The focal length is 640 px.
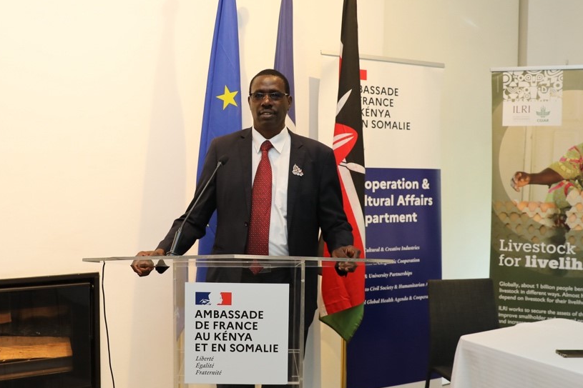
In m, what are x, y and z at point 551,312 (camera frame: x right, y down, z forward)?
(1.63, 0.74, 4.07)

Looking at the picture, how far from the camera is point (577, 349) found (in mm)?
2655

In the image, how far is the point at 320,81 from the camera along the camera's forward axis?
11.9ft

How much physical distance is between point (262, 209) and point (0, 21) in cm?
152

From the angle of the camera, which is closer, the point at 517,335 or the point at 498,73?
the point at 517,335

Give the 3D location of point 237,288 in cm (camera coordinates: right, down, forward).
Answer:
(-17, 29, 196)

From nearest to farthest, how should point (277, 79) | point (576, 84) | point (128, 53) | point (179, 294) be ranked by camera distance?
point (179, 294), point (277, 79), point (128, 53), point (576, 84)

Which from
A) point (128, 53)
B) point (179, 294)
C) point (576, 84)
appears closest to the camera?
point (179, 294)

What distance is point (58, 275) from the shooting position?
121 inches

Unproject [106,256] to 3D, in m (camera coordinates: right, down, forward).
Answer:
(-0.96, 0.32, 3.30)

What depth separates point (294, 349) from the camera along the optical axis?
204cm

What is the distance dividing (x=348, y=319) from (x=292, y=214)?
1.03 meters

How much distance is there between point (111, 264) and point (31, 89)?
3.06ft

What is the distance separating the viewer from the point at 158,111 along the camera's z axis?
3.31 m

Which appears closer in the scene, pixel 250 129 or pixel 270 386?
pixel 270 386

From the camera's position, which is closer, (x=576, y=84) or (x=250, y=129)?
(x=250, y=129)

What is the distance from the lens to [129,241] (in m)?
3.24

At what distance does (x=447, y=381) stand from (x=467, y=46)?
252 centimetres

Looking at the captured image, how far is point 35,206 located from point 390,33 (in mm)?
2637

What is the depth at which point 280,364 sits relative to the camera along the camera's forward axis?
200 centimetres

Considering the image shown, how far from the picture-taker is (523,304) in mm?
4120

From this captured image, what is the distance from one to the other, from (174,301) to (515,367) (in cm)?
141

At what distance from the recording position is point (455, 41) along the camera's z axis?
4737 mm
